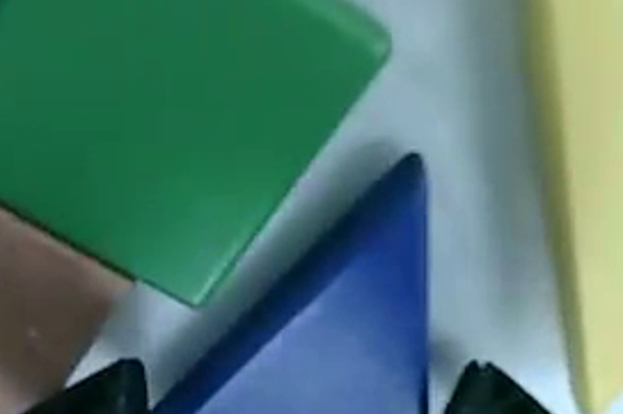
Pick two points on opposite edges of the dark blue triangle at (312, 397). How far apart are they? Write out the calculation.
True size ≈ 3.3 cm
Edges: (166, 397), (427, 397)
Apparent size = 427 - 166 = 261 px
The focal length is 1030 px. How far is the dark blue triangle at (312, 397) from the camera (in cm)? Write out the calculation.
Depth = focal length * true size / apparent size = 1030 * 3.3 / 261 = 13.0 cm
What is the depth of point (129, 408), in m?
0.120
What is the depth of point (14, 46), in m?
0.109
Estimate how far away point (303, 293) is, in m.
0.123
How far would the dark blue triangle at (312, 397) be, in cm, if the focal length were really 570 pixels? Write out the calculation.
Depth = focal length * true size / apparent size = 570 * 3.3 / 261 = 7.2 cm
